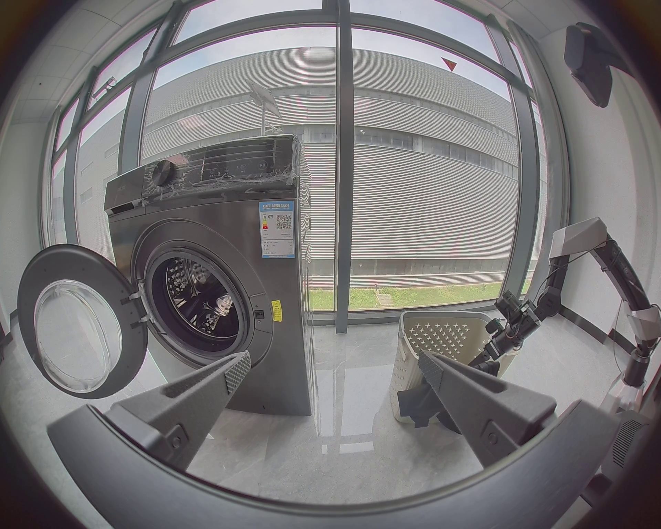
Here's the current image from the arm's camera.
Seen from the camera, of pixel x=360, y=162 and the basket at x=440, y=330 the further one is pixel x=360, y=162.
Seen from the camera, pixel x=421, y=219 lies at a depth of 100.6 centimeters.
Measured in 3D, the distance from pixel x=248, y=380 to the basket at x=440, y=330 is 70.9 centimeters.
